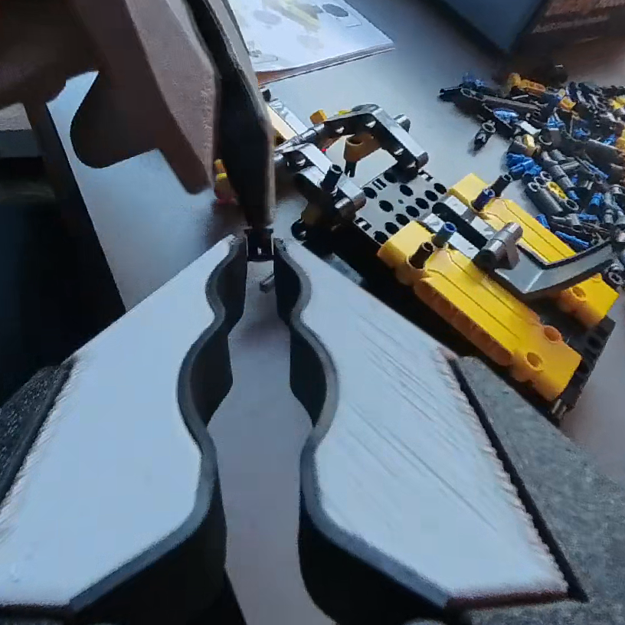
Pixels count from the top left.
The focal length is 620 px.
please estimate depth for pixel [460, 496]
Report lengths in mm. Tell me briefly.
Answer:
It's roughly 77 mm from the lens.
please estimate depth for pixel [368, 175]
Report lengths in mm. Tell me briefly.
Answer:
It's roughly 287 mm from the lens.
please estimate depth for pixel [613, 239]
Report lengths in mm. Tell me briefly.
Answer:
It's roughly 197 mm from the lens.
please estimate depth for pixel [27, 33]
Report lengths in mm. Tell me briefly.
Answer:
It's roughly 143 mm from the lens.
